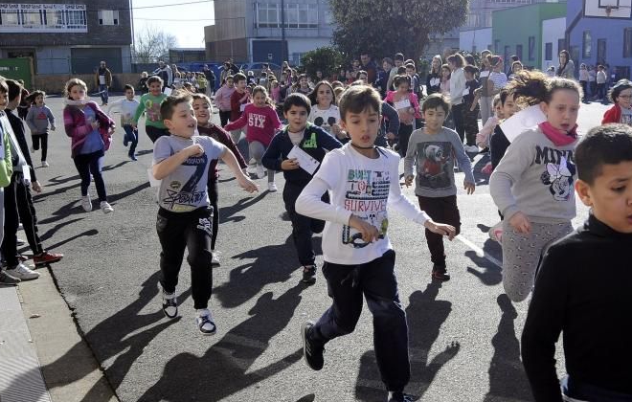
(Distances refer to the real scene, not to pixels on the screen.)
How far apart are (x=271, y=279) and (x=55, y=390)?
290 centimetres

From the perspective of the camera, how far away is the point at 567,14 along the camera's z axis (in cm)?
4844

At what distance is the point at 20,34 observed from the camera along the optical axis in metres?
73.5

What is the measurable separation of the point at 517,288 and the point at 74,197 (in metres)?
9.58

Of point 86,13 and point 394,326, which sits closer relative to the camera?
point 394,326

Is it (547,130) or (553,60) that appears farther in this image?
(553,60)

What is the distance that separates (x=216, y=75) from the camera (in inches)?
2051

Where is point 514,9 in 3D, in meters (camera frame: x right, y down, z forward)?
(15.02, -14.51, 59.44)

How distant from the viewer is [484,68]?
57.7 feet

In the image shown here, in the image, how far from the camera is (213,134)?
8805 mm

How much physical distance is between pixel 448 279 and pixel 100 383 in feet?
11.5

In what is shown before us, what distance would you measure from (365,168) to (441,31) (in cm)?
5114

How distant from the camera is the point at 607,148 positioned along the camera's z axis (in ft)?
8.07

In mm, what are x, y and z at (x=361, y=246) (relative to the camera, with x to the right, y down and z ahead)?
(264, 263, 4569)

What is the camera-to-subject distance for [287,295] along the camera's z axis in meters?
7.18

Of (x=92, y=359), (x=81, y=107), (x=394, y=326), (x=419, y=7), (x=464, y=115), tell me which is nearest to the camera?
(x=394, y=326)

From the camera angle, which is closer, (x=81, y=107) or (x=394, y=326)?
(x=394, y=326)

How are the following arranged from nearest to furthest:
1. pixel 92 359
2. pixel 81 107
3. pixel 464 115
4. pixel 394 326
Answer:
pixel 394 326 → pixel 92 359 → pixel 81 107 → pixel 464 115

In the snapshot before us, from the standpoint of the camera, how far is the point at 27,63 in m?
58.7

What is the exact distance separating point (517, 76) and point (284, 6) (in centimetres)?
7272

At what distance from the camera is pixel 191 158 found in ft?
20.5

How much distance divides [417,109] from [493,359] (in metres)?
10.0

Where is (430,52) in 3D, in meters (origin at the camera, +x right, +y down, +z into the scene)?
(11.41, -14.82, 78.79)
